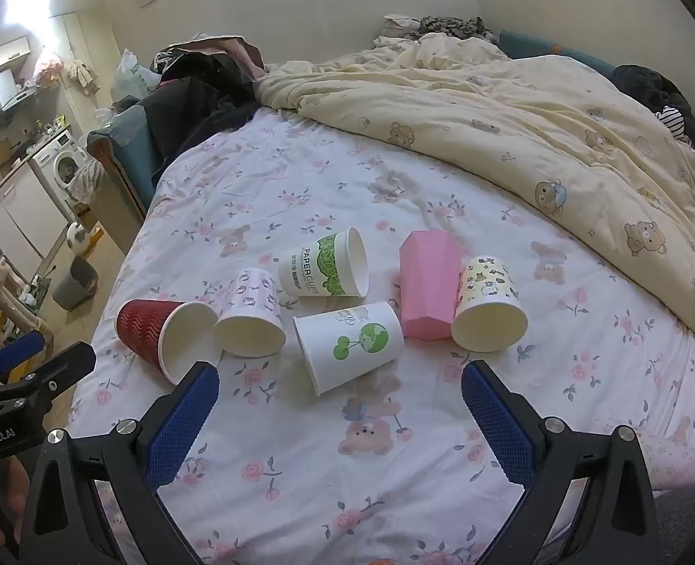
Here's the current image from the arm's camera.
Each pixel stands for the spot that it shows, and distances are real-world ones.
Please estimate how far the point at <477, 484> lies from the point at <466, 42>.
140.7 centimetres.
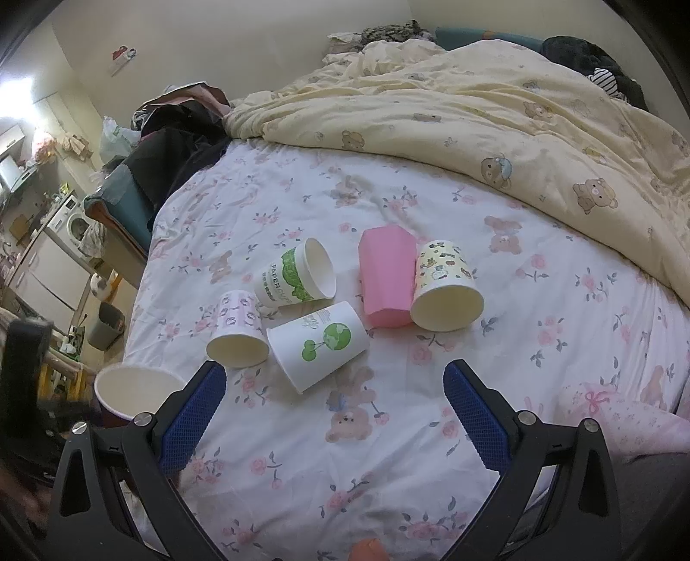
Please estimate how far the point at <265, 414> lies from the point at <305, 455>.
6.5 centimetres.
